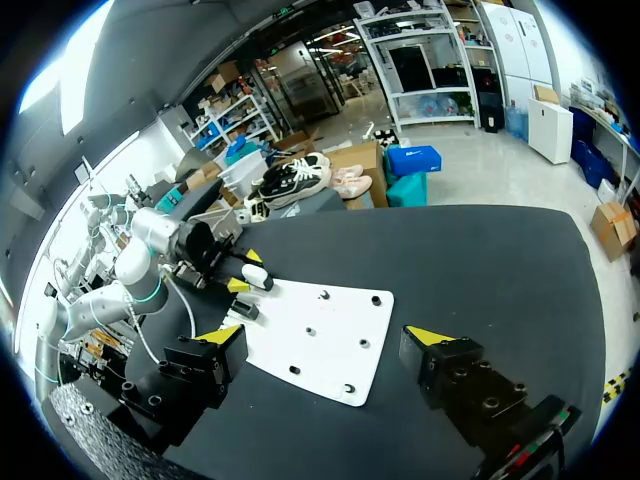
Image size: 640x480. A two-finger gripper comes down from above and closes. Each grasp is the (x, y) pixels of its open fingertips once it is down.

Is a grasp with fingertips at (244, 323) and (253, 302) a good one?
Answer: Yes

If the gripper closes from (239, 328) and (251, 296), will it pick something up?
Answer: Yes

